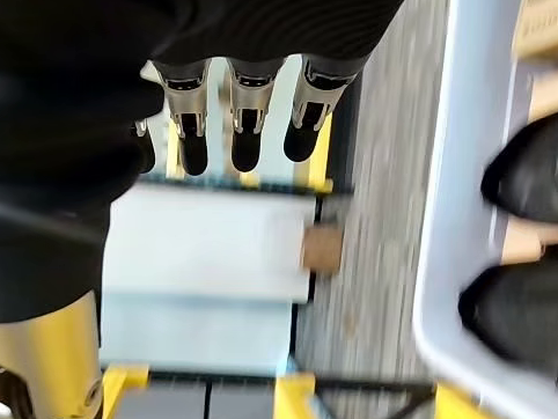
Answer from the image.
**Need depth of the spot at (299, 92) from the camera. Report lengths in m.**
approximately 0.137 m

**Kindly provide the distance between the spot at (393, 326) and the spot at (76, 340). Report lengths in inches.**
approximately 48.0 in

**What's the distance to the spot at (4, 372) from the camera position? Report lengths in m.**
approximately 0.061 m

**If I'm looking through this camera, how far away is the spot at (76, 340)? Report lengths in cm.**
approximately 6.6 cm

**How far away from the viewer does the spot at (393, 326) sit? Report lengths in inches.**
approximately 46.1 in

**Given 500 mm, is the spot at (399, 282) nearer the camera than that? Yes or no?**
no

